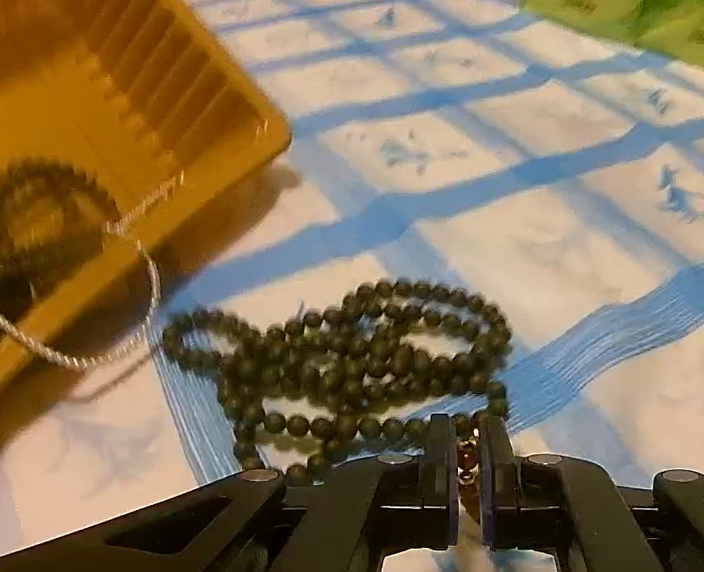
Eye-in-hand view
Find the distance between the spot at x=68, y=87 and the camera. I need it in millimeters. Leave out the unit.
319

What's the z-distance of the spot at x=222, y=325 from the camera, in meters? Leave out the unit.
0.251

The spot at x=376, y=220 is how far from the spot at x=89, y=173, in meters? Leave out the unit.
0.160

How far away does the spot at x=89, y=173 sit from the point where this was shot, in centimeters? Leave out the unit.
31.3

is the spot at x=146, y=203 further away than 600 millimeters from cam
no

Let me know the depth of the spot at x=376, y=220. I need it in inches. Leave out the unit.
12.0

